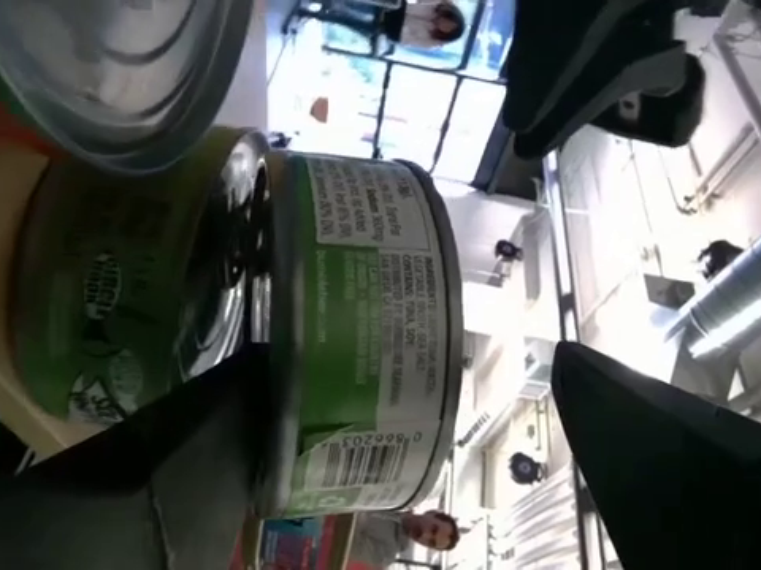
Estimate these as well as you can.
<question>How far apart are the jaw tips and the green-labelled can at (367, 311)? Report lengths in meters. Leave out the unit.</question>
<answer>0.023</answer>
